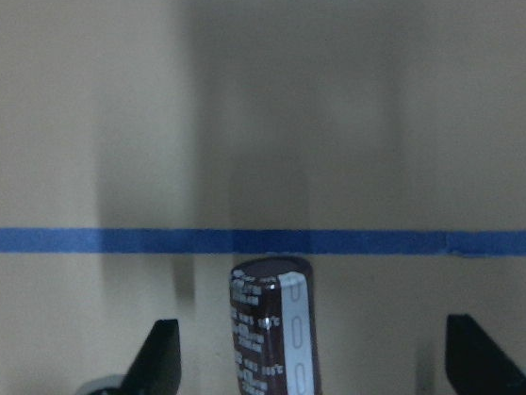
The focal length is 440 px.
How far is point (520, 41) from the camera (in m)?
0.158
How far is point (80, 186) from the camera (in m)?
0.165
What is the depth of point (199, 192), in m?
0.165
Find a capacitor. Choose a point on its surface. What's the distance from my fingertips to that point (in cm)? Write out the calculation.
Where the fingertips would meet: pixel (308, 326), depth: about 16.0 cm
Capacitor: pixel (271, 288), depth: about 14.1 cm
Forward = object depth - fingertip depth = 14.1 - 16.0 = -1.9 cm
Right of the fingertips: about -1.4 cm
Down from the fingertips: about -1.9 cm
Straight-line distance = sqrt(forward^2 + right^2 + down^2) = sqrt((-1.9)^2 + (-1.4)^2 + (-1.9)^2) = 3.0 cm
